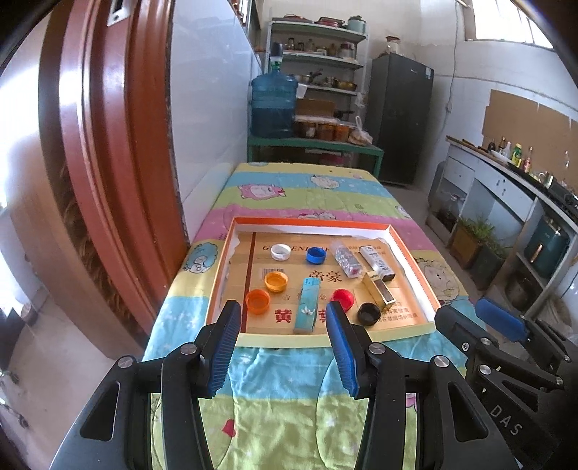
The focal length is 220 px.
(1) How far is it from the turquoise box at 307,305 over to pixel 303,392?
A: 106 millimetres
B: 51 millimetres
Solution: A: 106 millimetres
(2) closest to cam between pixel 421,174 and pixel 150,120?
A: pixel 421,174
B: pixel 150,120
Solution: B: pixel 150,120
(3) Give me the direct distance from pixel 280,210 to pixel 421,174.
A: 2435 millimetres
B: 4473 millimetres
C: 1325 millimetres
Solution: A: 2435 millimetres
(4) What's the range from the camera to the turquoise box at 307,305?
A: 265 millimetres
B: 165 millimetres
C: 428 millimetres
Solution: A: 265 millimetres
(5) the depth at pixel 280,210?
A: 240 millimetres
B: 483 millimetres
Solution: B: 483 millimetres
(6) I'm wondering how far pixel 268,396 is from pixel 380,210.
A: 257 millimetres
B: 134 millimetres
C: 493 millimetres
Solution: C: 493 millimetres
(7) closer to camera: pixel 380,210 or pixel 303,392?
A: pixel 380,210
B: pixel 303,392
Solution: B: pixel 303,392
